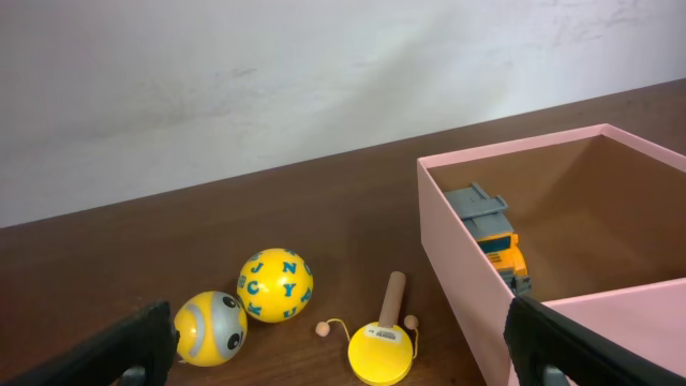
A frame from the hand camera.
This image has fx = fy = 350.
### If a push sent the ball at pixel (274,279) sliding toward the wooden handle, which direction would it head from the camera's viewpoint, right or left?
right

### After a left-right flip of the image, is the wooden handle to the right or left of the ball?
left

